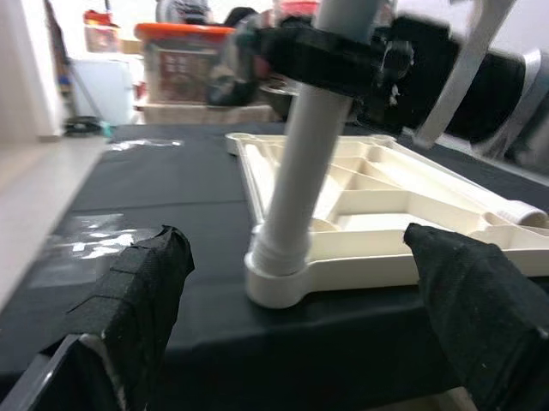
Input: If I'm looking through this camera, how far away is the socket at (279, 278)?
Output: 29.1 cm, roughly.
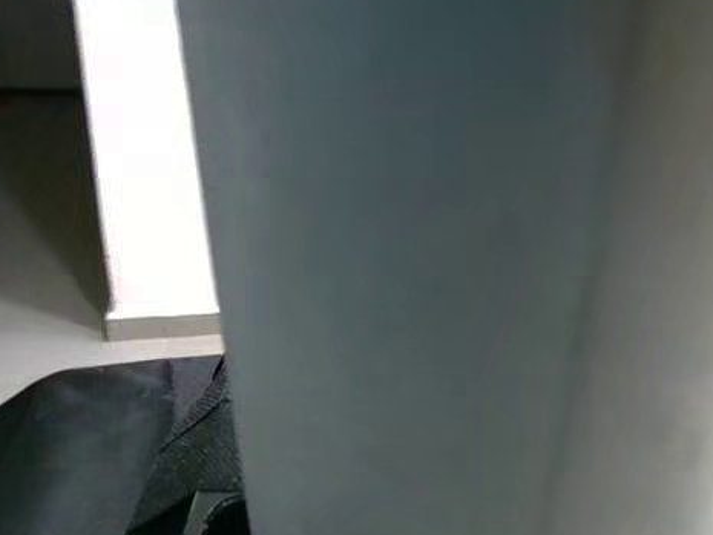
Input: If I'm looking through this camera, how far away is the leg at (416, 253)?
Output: 4.7 cm, roughly.
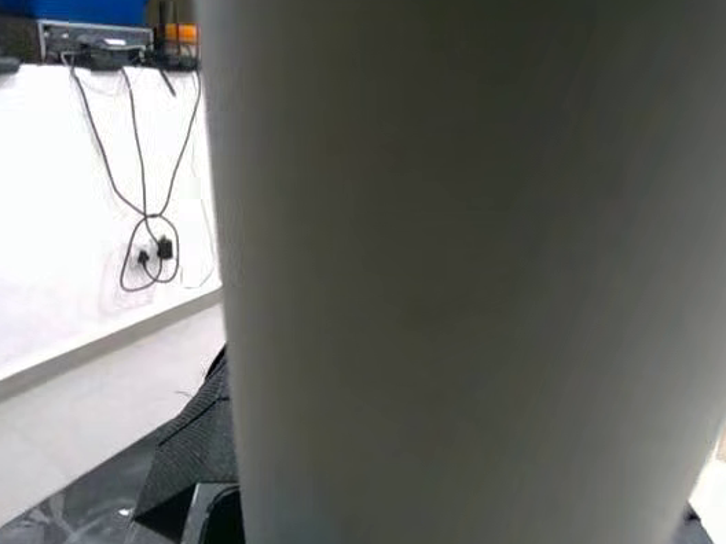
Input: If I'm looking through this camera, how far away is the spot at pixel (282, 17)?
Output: 4.6 cm, roughly.
